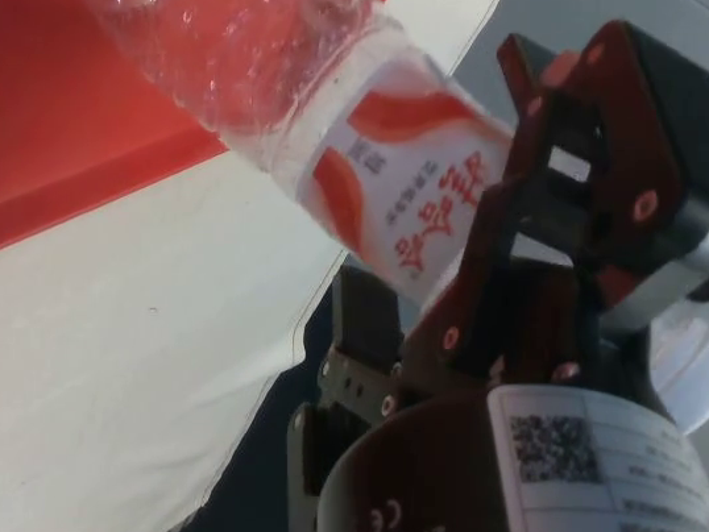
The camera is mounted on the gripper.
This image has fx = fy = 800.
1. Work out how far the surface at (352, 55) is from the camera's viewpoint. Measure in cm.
About 21.4 cm.
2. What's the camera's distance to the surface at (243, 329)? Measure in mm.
About 687 mm.
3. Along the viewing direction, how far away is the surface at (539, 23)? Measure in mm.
About 1244 mm.
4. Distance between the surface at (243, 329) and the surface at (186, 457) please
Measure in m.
About 0.236 m.
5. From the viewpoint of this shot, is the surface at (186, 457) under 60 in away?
Yes.
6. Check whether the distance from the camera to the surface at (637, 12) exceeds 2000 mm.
No.
